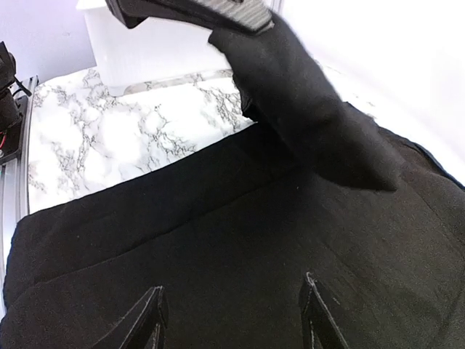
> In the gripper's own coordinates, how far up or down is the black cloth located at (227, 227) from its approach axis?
Down 6.5 cm.
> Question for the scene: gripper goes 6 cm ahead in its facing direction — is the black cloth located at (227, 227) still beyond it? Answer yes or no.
Yes.
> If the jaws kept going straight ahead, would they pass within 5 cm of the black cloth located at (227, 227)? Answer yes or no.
No.
